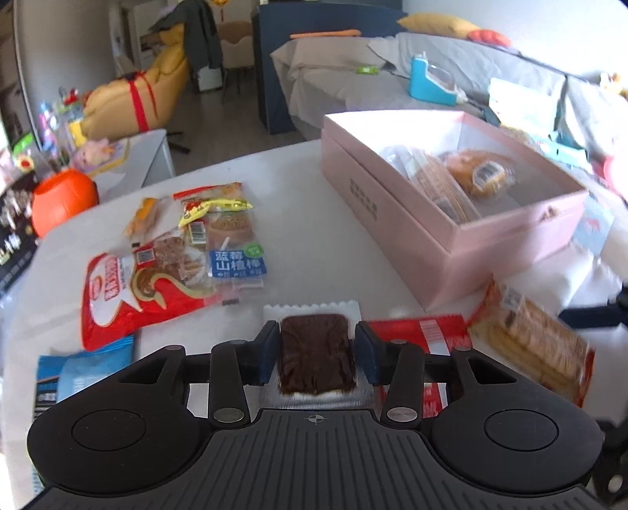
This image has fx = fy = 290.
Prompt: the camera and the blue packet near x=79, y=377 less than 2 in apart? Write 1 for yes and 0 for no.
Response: 0

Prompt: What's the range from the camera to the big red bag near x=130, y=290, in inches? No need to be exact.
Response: 7

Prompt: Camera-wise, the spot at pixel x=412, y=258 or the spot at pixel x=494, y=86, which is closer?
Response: spot at pixel x=412, y=258

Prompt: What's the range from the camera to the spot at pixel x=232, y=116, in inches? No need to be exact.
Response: 86

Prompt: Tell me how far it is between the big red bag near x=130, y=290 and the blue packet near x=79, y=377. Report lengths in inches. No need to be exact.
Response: 3

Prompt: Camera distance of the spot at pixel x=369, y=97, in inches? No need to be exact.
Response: 35

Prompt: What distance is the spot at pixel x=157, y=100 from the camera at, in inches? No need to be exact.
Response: 51

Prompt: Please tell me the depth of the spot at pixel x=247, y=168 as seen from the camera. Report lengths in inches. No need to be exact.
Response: 13

